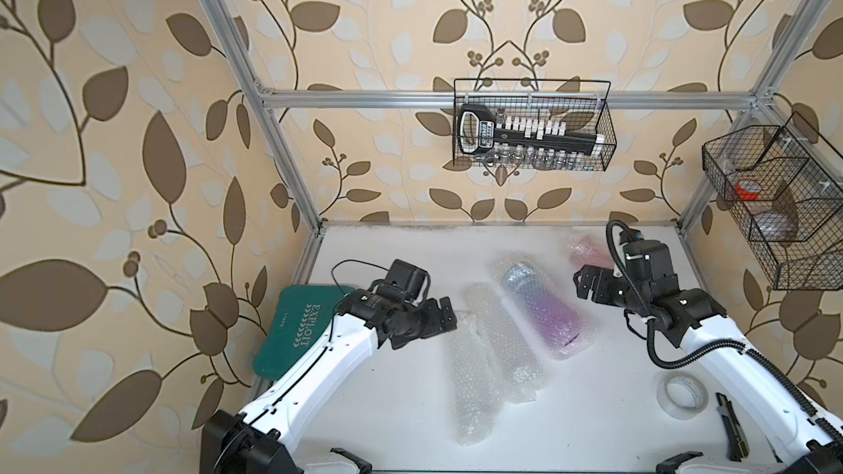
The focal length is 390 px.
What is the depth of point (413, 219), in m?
1.268
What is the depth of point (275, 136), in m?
1.005
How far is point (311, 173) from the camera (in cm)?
113.6
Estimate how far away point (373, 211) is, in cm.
123.6
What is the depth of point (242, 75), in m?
0.880
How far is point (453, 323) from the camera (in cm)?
73.0
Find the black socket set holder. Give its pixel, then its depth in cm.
(480, 131), 86.1 cm
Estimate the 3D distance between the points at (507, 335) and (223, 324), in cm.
62.2
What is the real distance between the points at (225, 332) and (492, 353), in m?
0.592
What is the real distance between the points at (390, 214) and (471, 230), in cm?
26.8
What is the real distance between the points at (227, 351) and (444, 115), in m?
0.745
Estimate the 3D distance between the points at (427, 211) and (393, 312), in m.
0.710
